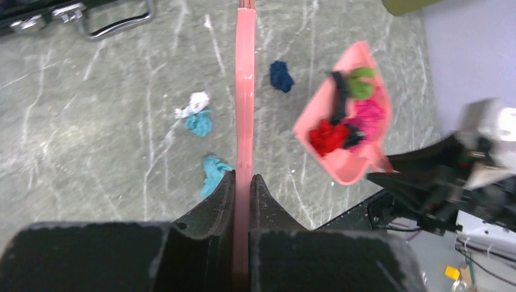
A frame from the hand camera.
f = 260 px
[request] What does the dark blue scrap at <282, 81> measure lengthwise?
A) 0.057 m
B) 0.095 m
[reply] A) 0.057 m
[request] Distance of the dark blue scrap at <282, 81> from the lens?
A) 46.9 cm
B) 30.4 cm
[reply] A) 46.9 cm
